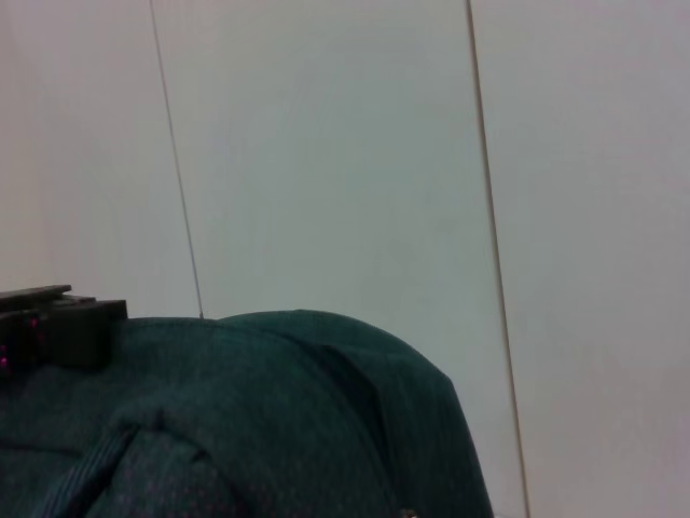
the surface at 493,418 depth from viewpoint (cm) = 49
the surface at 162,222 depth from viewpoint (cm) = 75
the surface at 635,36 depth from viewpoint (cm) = 39
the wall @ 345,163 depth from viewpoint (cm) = 55
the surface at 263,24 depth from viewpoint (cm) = 59
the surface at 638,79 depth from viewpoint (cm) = 39
